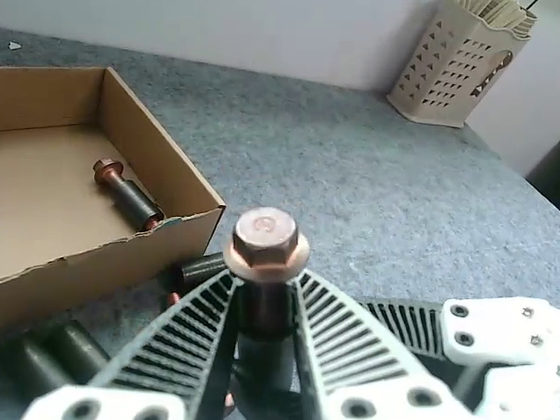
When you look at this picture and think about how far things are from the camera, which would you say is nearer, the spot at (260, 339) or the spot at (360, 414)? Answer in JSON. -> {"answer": "spot at (360, 414)"}
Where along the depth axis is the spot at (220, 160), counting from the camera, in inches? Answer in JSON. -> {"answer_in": 13.8}
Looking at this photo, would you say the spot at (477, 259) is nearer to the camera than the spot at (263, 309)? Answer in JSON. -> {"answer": false}
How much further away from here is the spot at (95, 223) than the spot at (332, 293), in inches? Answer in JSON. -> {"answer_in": 6.0}
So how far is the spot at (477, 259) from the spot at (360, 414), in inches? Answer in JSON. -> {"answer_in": 14.1}
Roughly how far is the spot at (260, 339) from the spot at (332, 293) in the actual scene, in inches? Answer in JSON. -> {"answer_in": 0.9}
